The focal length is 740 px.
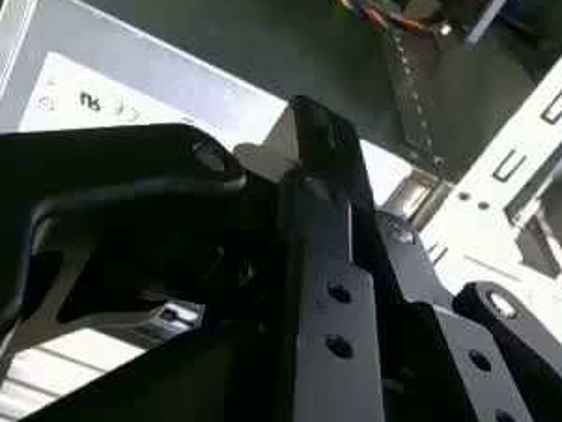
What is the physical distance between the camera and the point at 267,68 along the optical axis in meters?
0.231

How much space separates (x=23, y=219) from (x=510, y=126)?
15.6 cm

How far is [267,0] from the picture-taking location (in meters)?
0.278

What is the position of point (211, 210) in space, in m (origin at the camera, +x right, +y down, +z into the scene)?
(-0.010, 0.000, 0.109)

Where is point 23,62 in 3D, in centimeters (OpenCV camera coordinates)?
(-7.5, -4.3, 21.3)

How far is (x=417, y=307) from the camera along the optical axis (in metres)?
0.103

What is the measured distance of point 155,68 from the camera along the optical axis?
0.213 meters

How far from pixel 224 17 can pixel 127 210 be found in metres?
0.160

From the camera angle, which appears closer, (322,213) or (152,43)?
(322,213)

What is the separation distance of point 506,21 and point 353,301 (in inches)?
5.74

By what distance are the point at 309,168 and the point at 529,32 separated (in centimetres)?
11.1

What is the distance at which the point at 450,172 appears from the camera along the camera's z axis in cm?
23.1

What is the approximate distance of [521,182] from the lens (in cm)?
21.5

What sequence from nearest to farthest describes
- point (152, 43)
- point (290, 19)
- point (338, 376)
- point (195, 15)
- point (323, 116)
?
1. point (338, 376)
2. point (323, 116)
3. point (152, 43)
4. point (195, 15)
5. point (290, 19)

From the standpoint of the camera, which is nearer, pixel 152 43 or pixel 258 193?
pixel 258 193

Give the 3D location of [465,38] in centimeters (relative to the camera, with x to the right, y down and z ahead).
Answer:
(5.2, -4.9, 20.6)

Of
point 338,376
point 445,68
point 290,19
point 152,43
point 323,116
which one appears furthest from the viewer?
point 445,68

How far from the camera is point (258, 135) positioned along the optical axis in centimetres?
22.5

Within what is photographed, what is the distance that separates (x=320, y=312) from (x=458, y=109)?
7.61 inches

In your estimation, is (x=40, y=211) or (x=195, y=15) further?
(x=195, y=15)

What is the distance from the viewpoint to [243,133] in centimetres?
22.5

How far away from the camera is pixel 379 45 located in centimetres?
30.6

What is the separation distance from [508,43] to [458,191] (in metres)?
0.046
